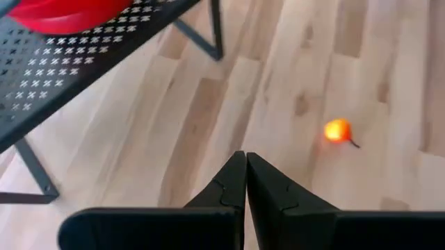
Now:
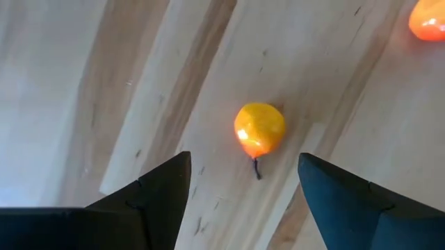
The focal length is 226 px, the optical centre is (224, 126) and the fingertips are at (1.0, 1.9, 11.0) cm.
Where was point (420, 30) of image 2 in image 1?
[330, 138]
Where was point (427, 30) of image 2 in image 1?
[332, 139]
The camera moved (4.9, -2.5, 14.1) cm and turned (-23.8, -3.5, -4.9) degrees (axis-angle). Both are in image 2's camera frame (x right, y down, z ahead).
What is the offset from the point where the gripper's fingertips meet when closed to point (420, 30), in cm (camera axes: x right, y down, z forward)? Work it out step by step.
In image 1: (330, 138)
Lens distortion: small
With the camera's turn undone = (330, 138) rotated by (23.8, 3.5, 4.9) degrees = (357, 50)
Disparity in x = 357 − 420 = -63 px
Pixels from centre = 357 − 224 = 133 px
Depth = (focal length × move right − pixels from centre × move ahead) / disparity = (226 × 4.9 − 133 × 14.1) / (-63) = (1107.4 − 1875.3) / (-63) = -767.9 / (-63) = 12.2 cm
Right of the camera ≈ 10.8 cm
Down from the camera ≈ -5.3 cm
From the fingertips = (right, down, depth) − fingertips = (10.8, -5.3, 12.2) − (1.0, 1.9, 11.0) = (9.8, -7.2, 1.2) cm
Is that point where the fingertips would close? no
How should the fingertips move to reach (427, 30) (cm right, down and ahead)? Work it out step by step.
In image 1: (332, 139)
Lens distortion: small
With the camera's turn undone = (332, 139) rotated by (23.8, 3.5, 4.9) degrees = (359, 51)
Disparity in x = 359 − 427 = -68 px
Pixels from centre = 359 − 224 = 135 px
Depth = (focal length × move right − pixels from centre × move ahead) / disparity = (226 × 4.9 − 135 × 14.1) / (-68) = (1107.4 − 1903.5) / (-68) = -796.1 / (-68) = 11.7 cm
Right of the camera ≈ 10.7 cm
Down from the camera ≈ -5.0 cm
From the fingertips = (right, down, depth) − fingertips = (10.7, -5.0, 11.7) − (1.0, 1.9, 11.0) = (9.7, -6.9, 0.7) cm
Is that point where the fingertips would close? no
